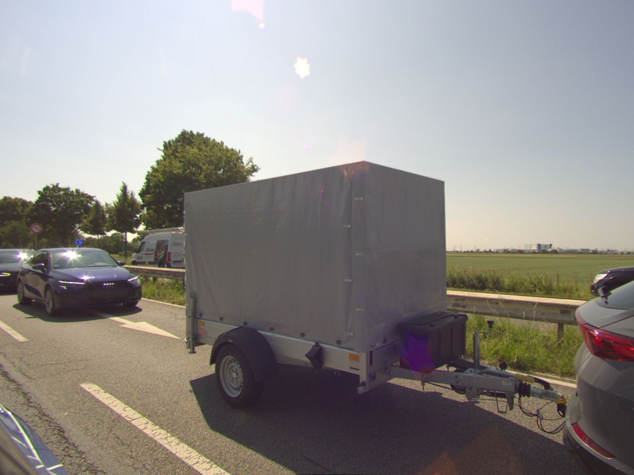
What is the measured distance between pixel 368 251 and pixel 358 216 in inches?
10.4

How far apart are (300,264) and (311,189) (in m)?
0.60

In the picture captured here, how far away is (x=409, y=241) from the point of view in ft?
10.7

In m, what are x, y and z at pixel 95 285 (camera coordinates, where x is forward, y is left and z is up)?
(8.61, 4.67, -1.00)

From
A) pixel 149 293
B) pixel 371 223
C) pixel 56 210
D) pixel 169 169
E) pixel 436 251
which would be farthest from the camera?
pixel 56 210

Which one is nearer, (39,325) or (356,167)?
(356,167)

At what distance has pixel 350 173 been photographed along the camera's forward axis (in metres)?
2.93

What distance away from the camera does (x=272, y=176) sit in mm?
3535

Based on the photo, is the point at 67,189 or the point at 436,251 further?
the point at 67,189

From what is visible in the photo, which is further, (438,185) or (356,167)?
(438,185)

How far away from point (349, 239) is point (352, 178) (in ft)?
1.45

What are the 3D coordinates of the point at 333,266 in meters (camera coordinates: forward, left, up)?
(3.04, -0.14, -0.22)

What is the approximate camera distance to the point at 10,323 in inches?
317

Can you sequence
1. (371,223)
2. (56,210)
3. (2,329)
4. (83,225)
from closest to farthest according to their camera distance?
(371,223) < (2,329) < (83,225) < (56,210)

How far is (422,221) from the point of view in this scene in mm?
3478

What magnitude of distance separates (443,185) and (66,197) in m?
75.9

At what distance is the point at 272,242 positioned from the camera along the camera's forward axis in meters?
3.52

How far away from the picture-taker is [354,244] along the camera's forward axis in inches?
115

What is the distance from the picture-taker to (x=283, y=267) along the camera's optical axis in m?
3.40

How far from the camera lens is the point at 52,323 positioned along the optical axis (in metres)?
7.88

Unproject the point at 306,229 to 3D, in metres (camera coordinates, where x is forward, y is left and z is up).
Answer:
(3.25, 0.08, 0.06)

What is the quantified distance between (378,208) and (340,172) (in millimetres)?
403

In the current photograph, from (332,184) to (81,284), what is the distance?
7.60 metres
